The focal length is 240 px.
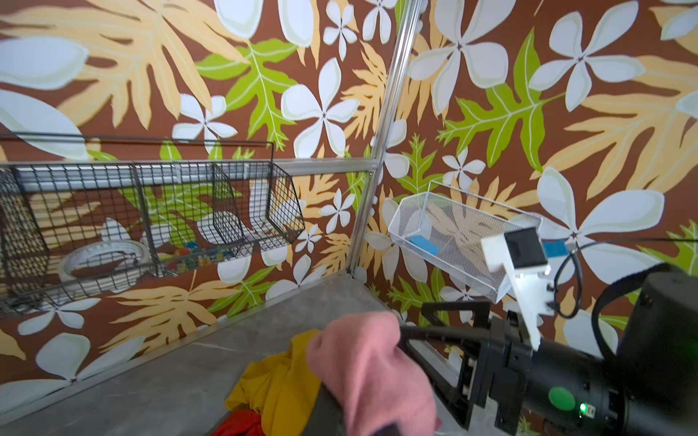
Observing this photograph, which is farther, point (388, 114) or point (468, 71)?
point (388, 114)

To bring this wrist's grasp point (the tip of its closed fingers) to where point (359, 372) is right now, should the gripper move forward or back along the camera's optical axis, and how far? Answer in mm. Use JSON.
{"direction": "back", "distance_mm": 19}

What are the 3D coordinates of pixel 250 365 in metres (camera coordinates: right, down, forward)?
(-0.207, 0.298, 0.520)

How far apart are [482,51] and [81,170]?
28.91 inches

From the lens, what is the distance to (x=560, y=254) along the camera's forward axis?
20.2 cm

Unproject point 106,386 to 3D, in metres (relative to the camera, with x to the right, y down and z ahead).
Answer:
(-0.456, 0.302, 0.463)

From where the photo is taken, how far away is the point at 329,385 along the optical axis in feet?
0.229

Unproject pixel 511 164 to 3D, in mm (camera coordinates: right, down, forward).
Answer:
(344, -100, 515)

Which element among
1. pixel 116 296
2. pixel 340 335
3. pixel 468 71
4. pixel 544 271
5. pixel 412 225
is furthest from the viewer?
pixel 412 225

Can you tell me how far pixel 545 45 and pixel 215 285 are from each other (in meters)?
0.830

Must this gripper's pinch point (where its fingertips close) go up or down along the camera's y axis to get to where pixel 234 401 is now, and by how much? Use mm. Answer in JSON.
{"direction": "down", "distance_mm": 284}

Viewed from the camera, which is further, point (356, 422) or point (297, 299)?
point (297, 299)

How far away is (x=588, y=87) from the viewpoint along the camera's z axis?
41.3cm

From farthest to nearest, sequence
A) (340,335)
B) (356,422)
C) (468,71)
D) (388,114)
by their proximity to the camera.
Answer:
(388,114) > (468,71) > (340,335) > (356,422)

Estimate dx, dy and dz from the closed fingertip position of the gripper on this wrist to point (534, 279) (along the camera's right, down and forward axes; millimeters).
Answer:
(162, 1, 118)

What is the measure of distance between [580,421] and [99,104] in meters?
0.605

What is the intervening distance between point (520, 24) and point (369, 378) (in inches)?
25.44

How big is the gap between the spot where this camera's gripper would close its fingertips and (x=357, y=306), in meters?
0.707

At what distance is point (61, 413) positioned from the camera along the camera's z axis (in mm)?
419

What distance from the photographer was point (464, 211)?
1.969 feet

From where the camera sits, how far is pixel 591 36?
404mm

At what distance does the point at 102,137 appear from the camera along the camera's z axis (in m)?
0.354

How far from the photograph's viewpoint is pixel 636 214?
0.397 meters

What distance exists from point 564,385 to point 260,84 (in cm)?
55.6

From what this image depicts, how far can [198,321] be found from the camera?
604 millimetres

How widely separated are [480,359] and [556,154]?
458 mm

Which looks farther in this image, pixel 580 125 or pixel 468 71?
pixel 468 71
